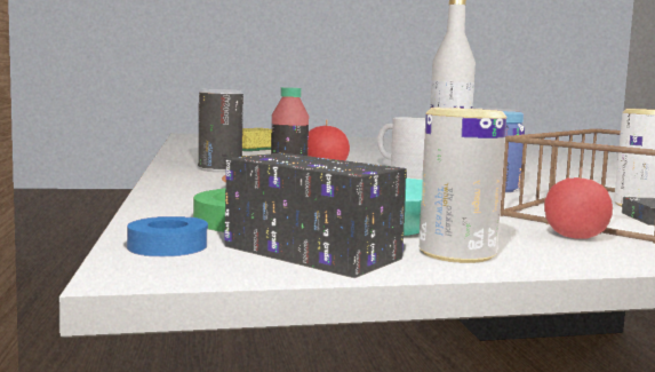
The can located at (646, 168) is less than 400 millimetres from camera, true? Yes or no?
Answer: no
Tell me the distance from the camera to the bottle located at (289, 124). In millimetres, please.
Answer: roughly 910 millimetres
I'd like the distance from the camera to the surface at (249, 137). In millimetres, please.
Answer: roughly 1245 millimetres
From the camera, how far is the surface at (596, 214) (millimetres)?
Answer: roughly 579 millimetres
How far would I have to move to get from the bottle located at (289, 124) to the can located at (646, 168) in a straight line (millimetres)?
Answer: roughly 470 millimetres
